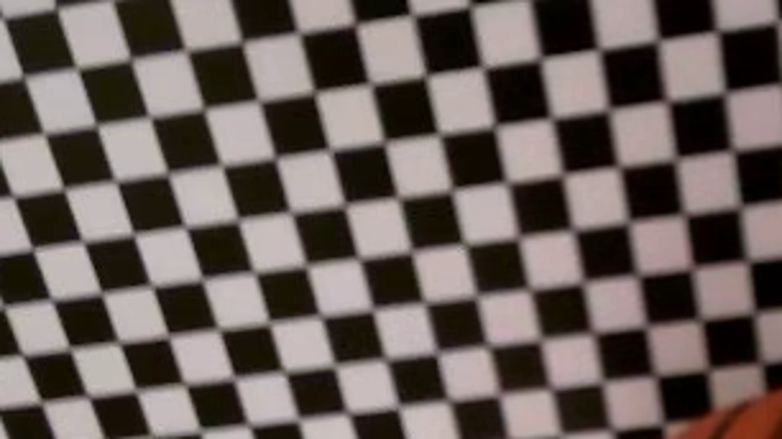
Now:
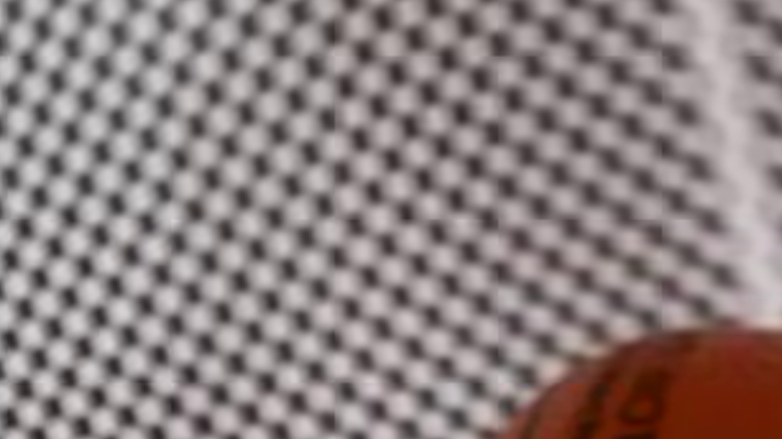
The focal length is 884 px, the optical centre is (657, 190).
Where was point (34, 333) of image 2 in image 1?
out of view
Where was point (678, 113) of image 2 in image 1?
out of view
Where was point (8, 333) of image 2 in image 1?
out of view
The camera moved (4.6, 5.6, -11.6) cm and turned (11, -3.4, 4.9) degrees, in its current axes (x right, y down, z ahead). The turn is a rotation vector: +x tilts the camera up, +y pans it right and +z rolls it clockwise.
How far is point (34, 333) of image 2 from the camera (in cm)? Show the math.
Match in image 1: out of view, so can't triangulate
Depth by eye ≈ 24.4 cm
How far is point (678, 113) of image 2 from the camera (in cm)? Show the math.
Match in image 1: out of view, so can't triangulate
Depth by eye ≈ 22.0 cm
